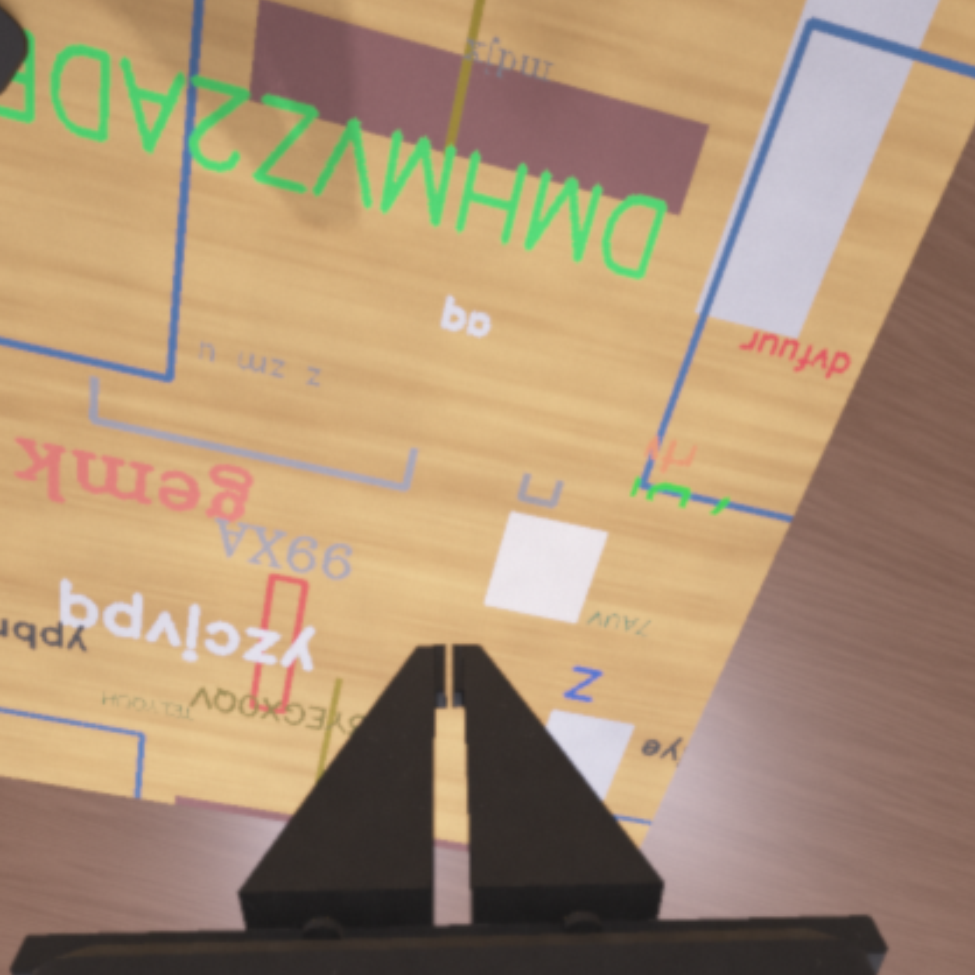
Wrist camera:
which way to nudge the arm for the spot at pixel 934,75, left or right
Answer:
right
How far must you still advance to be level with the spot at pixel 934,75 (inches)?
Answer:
3.6
